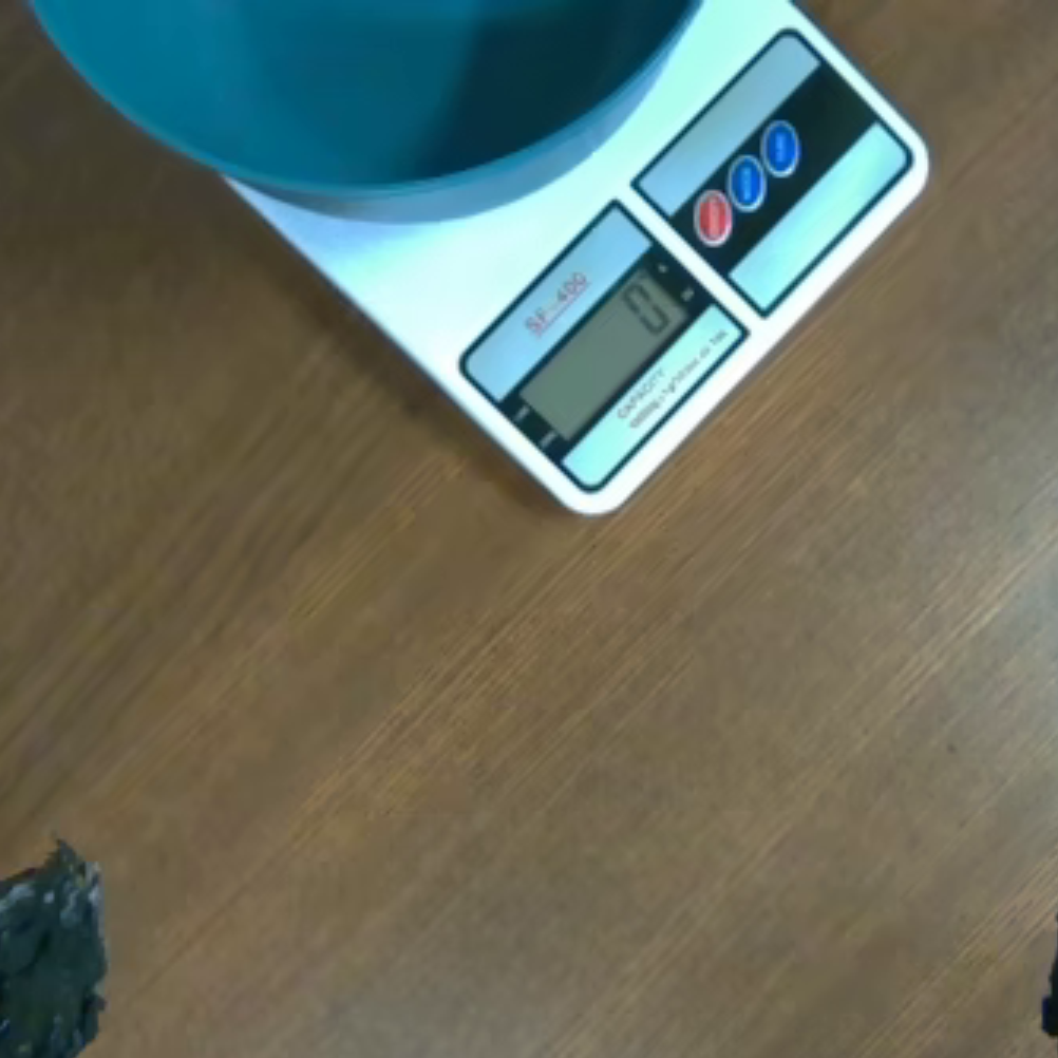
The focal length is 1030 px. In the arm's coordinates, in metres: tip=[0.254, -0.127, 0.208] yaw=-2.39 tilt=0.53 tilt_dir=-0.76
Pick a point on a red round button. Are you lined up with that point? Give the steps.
Red round button: pixel (714, 207)
Going straight down, the gripper lands at: (613, 738)
Error right in the picture ≈ 0.029 m
Error up in the picture ≈ 0.155 m
Picture right, in the arm's axes = (cos(yaw), sin(yaw)) = (cos(-2.39), sin(-2.39)) = (-0.731, -0.683)
Picture up, in the arm's axes = (-sin(yaw), cos(yaw)) = (0.683, -0.731)
Move = error right × picture right + error up × picture up = 0.029 × (-0.731, -0.683) + 0.155 × (0.683, -0.731) = (0.085, -0.133) m
Goal = tip + move = (0.254, -0.127) + (0.085, -0.133) = (0.339, -0.260) m
Distance to move = √(0.085² + (-0.133)²) = 0.158 m
Lined up (within 0.02 m)? 0.158 ≥ 0.02, so no
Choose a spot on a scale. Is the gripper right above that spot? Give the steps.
Scale: pixel (587, 305)
Going straight down, the gripper lands at: (613, 738)
Error right in the picture ≈ -0.008 m
Error up in the picture ≈ 0.126 m
Picture right, in the arm's axes = (cos(yaw), sin(yaw)) = (cos(-2.39), sin(-2.39)) = (-0.731, -0.683)
Picture up, in the arm's axes = (-sin(yaw), cos(yaw)) = (0.683, -0.731)
Move = error right × picture right + error up × picture up = -0.008 × (-0.731, -0.683) + 0.126 × (0.683, -0.731) = (0.092, -0.087) m
Goal = tip + move = (0.254, -0.127) + (0.092, -0.087) = (0.346, -0.214) m
Distance to move = √(0.092² + (-0.087)²) = 0.127 m
Lined up (within 0.02 m)? 0.127 ≥ 0.02, so no
